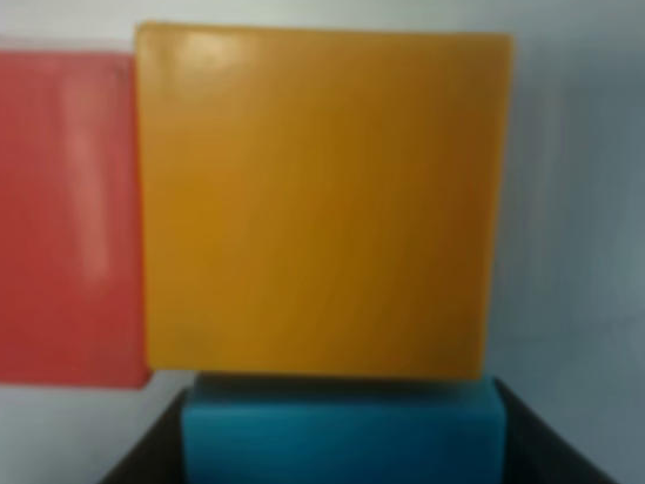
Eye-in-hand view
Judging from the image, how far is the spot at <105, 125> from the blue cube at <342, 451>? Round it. Approx. 5 cm
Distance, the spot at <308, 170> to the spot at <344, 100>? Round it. Approx. 1 cm
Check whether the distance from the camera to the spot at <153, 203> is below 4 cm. No
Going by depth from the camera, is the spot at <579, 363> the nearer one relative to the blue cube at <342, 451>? No
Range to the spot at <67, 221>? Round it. Approx. 8 cm
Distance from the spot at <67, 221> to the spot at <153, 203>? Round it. Approx. 1 cm
